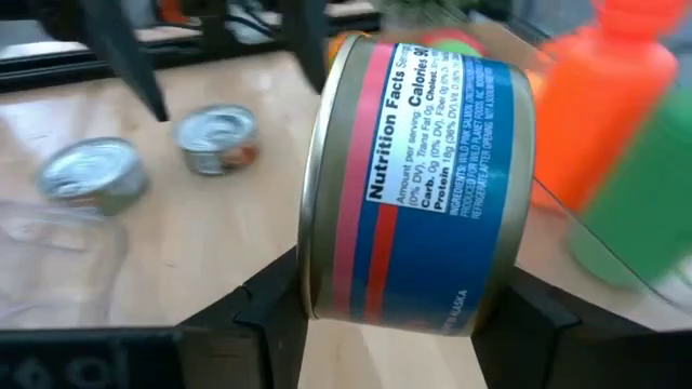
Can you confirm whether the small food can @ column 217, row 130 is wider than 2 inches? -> Yes
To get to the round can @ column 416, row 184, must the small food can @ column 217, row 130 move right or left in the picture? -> Right
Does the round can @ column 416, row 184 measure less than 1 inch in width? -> No
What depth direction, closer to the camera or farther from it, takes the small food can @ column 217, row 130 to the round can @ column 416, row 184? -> Closer
